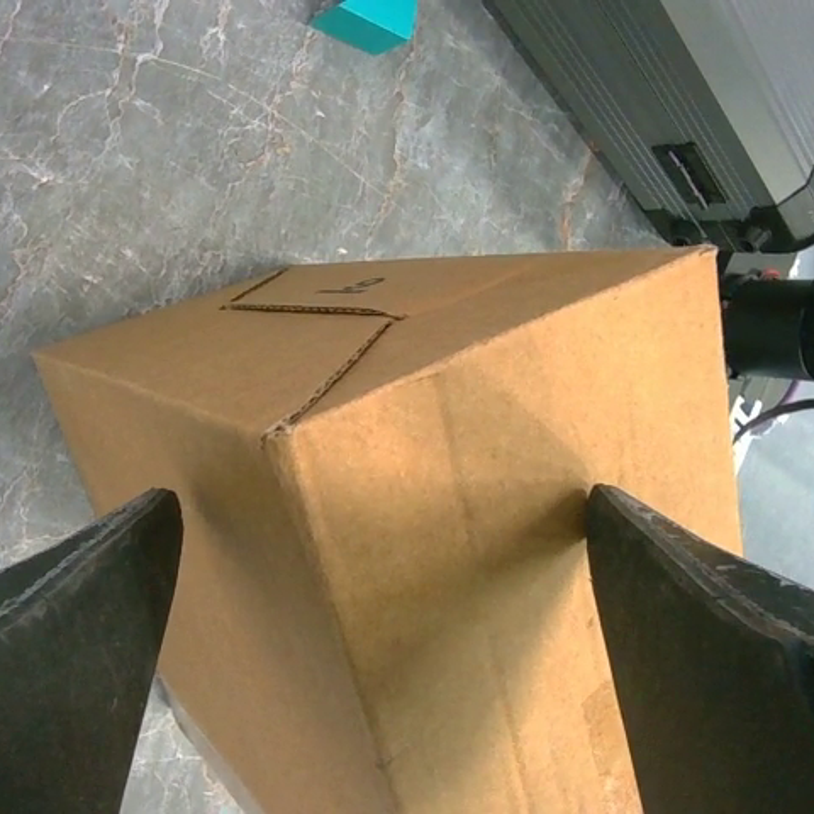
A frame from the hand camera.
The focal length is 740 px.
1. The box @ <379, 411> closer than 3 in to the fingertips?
Yes
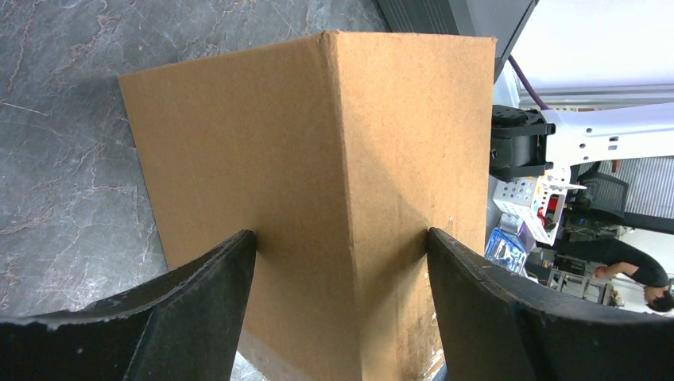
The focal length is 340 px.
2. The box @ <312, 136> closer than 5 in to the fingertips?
Yes
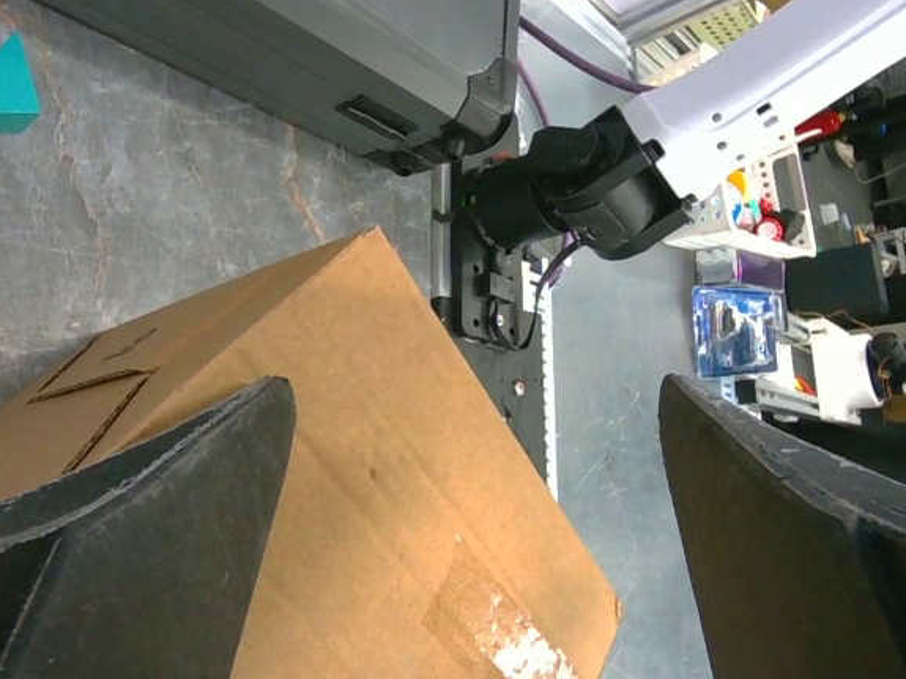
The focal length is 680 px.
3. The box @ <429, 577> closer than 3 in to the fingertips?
Yes
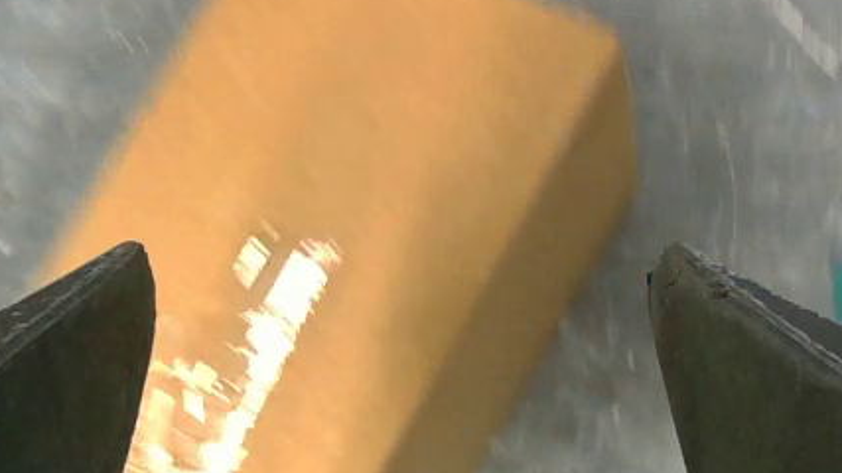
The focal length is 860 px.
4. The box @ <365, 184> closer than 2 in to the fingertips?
No
